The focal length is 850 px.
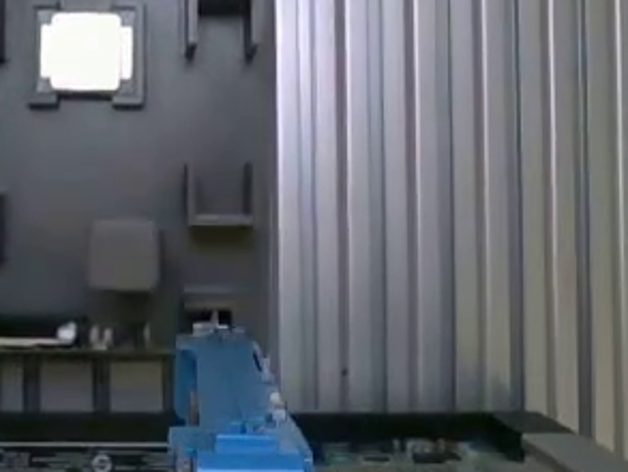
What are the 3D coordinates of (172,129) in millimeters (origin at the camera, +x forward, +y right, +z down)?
(459, -78, -59)

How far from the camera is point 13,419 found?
1.452ft

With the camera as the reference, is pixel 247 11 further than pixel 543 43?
No

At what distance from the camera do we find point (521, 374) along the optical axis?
506mm

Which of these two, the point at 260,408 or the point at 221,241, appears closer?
the point at 260,408

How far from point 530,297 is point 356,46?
17.4cm

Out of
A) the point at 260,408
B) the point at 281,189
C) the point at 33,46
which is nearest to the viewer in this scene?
the point at 260,408

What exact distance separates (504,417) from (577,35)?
8.72 inches

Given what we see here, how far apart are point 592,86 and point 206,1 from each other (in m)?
0.23

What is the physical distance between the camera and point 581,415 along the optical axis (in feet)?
1.68

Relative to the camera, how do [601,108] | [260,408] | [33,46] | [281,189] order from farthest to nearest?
[601,108] → [281,189] → [33,46] → [260,408]

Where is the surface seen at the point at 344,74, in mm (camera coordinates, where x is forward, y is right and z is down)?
(484, 16, -92)

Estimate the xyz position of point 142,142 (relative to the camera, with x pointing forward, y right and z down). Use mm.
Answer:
(456, -94, -51)

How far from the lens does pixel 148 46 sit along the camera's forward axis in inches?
17.94

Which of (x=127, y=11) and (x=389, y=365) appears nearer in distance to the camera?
(x=127, y=11)

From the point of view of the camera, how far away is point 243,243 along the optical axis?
0.47 metres

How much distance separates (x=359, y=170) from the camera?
0.49m

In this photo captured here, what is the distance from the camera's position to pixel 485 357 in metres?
0.50

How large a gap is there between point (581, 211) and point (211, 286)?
218 millimetres

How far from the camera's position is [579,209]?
51.2 cm

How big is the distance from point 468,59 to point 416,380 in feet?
0.61

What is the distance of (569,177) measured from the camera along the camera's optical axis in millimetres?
508

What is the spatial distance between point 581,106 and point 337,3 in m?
0.15
